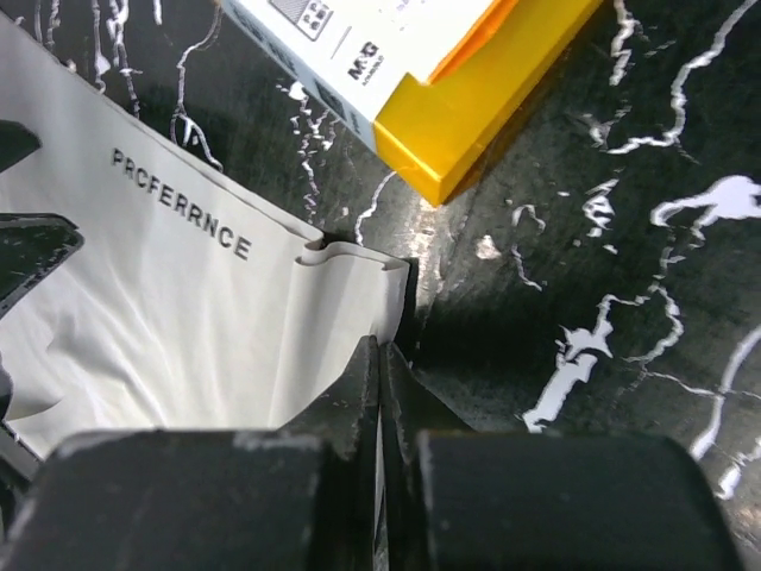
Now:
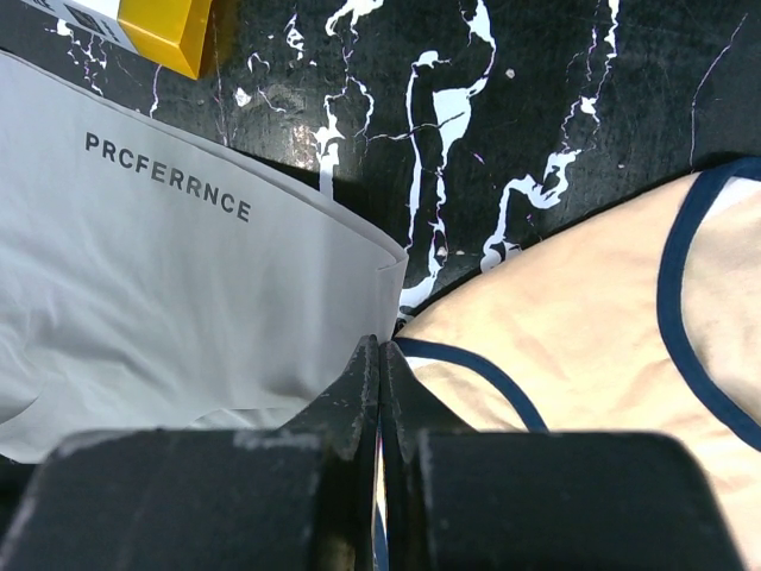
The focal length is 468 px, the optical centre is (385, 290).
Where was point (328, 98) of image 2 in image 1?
[612, 299]
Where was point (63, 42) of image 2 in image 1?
[292, 105]
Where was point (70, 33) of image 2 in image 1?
[303, 99]
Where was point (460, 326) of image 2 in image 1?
out of view
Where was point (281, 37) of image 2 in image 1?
[578, 199]
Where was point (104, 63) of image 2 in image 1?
[328, 144]
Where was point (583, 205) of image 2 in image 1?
out of view
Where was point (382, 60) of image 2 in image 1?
[726, 287]
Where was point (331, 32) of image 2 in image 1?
[660, 222]
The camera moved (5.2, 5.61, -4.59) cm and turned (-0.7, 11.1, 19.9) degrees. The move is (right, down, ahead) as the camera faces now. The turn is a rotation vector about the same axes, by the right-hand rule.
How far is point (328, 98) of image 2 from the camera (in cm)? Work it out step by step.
Match in image 1: (612, 299)
Lens distortion: small
With the camera's turn undone = (612, 299) rotated by (0.7, -11.1, -19.9) degrees = (500, 235)
Disparity in x = 500 - 328 = 172 px
Pixels from centre = 500 - 385 = 115 px
Depth = (focal length * move right - pixels from centre * move ahead) / disparity = (468 * 5.2 - 115 * (-4.59)) / 172 = (2433.6 - (-527.85)) / 172 = 2961.45 / 172 = 17.2 cm
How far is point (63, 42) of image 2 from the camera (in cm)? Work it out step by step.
Match in image 1: (292, 105)
Lens distortion: small
With the camera's turn undone = (292, 105) rotated by (0.7, -11.1, -19.9) degrees = (129, 147)
Disparity in y = 147 - 42 = 105 px
Pixels from centre = 147 - 290 = -143 px
Depth = (focal length * move down - pixels from centre * move ahead) / disparity = (468 * 5.61 - (-143) * (-4.59)) / 105 = (2625.48 - 656.37) / 105 = 1969.11 / 105 = 18.8 cm
